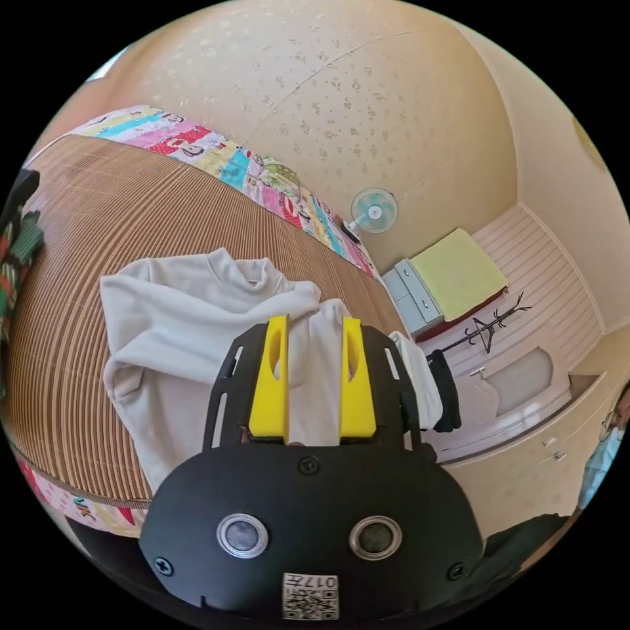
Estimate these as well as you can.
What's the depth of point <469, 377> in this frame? It's 1.75 meters away.
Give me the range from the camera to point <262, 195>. 0.70 meters, roughly.
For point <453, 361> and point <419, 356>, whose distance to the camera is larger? My answer is point <453, 361>.
